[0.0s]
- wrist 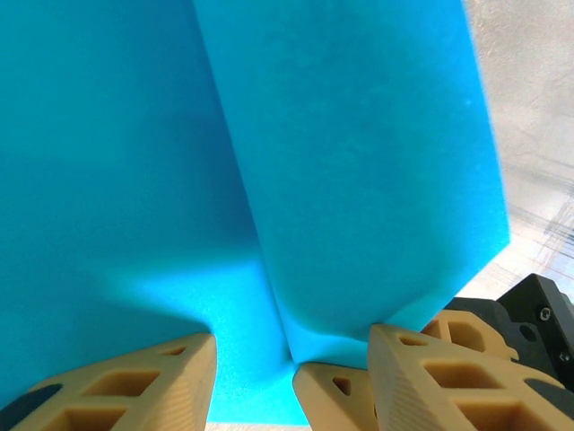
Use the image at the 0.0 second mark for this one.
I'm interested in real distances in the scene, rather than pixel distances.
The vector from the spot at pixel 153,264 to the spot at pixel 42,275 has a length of 1.9 centimeters.
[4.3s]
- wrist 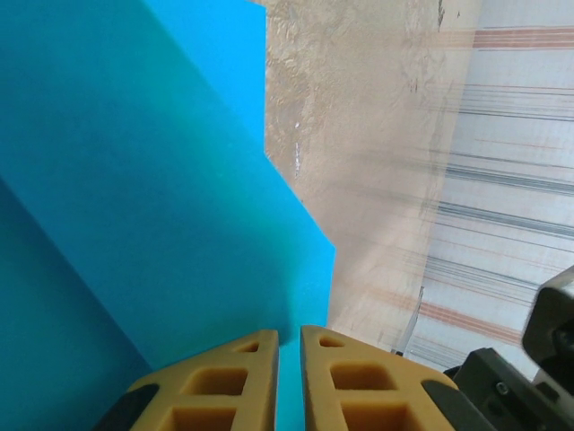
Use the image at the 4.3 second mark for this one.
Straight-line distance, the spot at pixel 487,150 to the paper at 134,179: 66.5 centimeters.
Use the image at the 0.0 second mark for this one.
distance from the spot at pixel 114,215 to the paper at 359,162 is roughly 5.1 centimeters
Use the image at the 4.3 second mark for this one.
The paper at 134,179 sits 5.8 centimeters from the camera.
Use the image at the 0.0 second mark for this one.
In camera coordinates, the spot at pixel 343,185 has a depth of 8.0 centimeters.
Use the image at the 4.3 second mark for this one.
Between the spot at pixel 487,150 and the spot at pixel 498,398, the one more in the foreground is the spot at pixel 498,398.
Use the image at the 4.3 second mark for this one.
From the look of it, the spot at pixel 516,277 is 63.0 centimeters from the camera.
